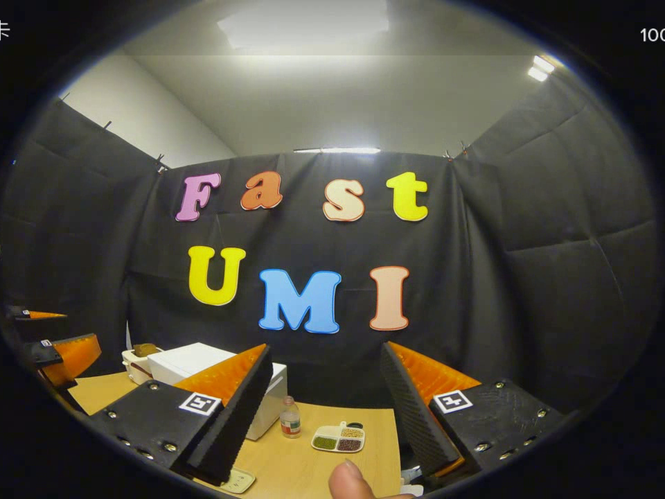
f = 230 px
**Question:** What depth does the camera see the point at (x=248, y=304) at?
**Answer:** Depth: 872 millimetres.

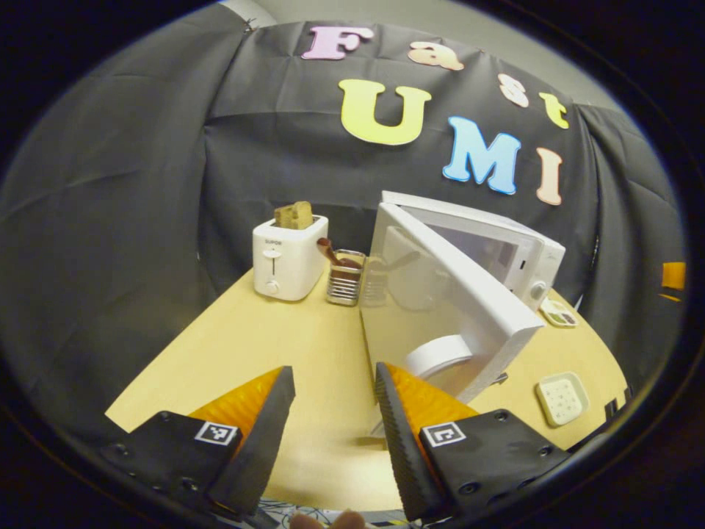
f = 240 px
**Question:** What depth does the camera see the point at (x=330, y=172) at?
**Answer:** Depth: 772 millimetres.

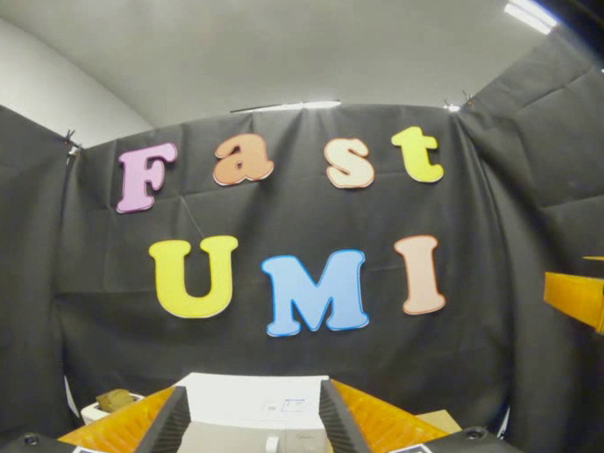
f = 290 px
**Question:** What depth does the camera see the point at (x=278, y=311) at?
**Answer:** Depth: 1000 millimetres.

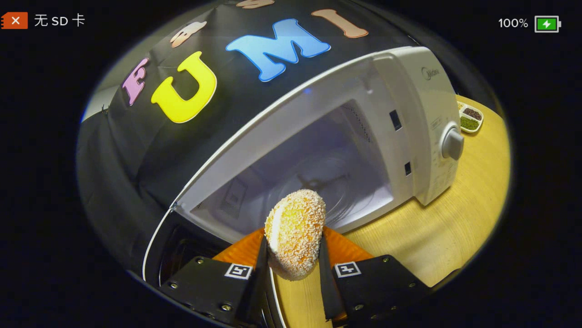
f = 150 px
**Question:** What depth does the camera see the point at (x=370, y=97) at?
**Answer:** Depth: 94 millimetres.

